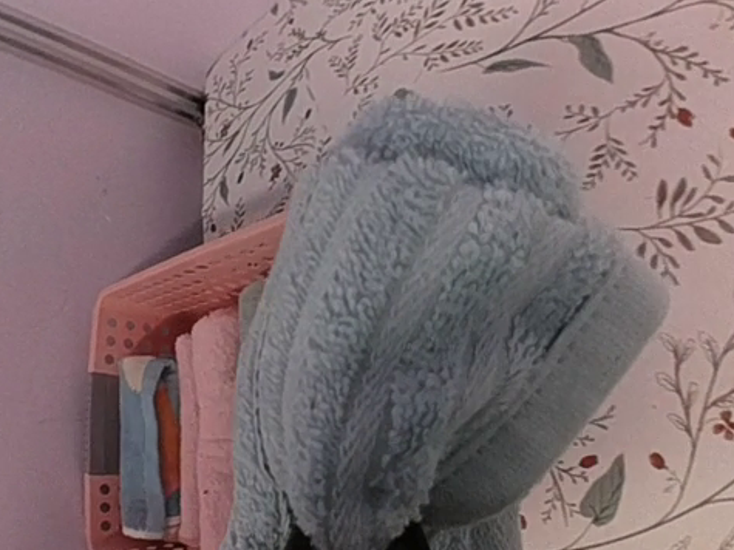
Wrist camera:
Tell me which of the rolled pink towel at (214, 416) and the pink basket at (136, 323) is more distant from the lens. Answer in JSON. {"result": "pink basket"}
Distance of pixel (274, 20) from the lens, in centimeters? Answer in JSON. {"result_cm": 45.3}
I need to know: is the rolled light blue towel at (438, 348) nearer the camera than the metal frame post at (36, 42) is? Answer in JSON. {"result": true}
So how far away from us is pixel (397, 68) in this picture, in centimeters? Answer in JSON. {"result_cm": 33.1}
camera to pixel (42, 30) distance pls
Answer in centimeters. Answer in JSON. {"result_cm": 40.8}
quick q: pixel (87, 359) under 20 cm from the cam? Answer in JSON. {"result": false}
